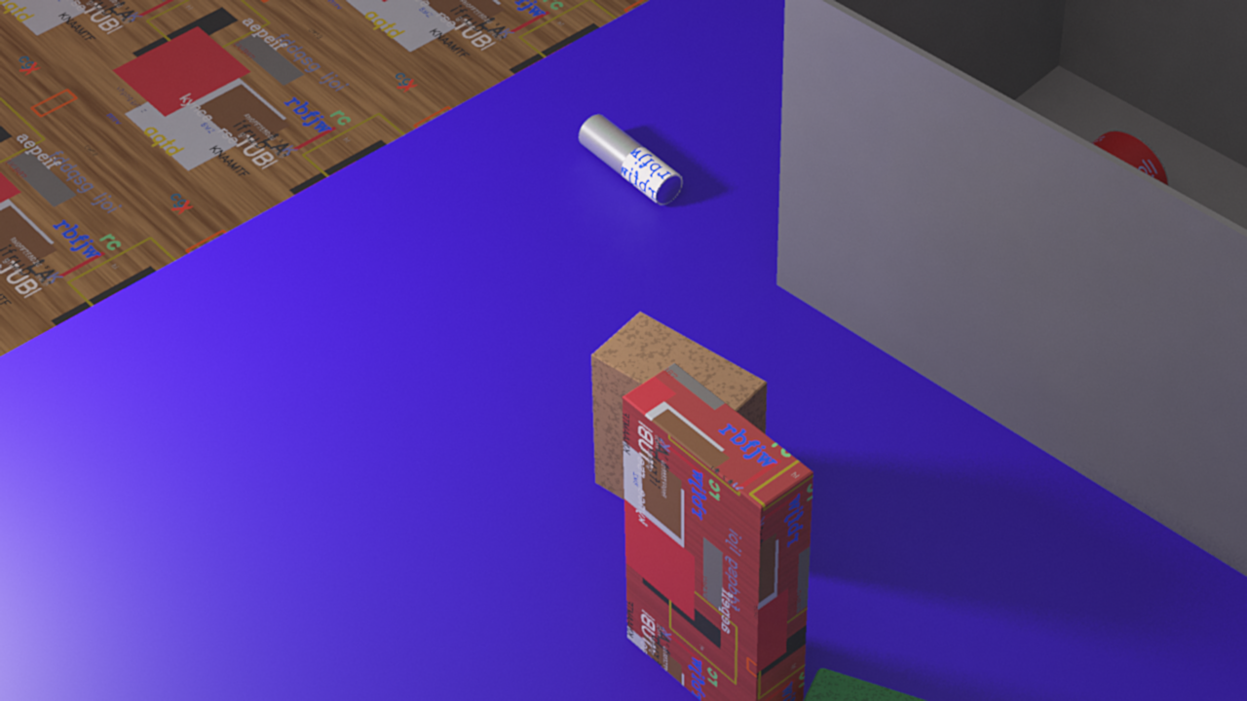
The battery at x=630, y=160 lies at roughly 1.8 m from the camera.
From the lens, pixel x=1095, y=106 is about 1.8 m away.
The box at x=714, y=543 lies at roughly 1.4 m from the camera.
From the viewpoint of this photo, pixel x=472, y=32 is 3.0 m away.
The camera sees pixel x=814, y=461 at a depth of 1.6 m.
The difference in camera distance, pixel x=215, y=186 minus pixel x=1123, y=374, is 1.3 m.
Seen from the camera, pixel x=890, y=239 lies at a depth of 1.6 m.
Looking through the camera, pixel x=1243, y=488 is about 1.6 m away.
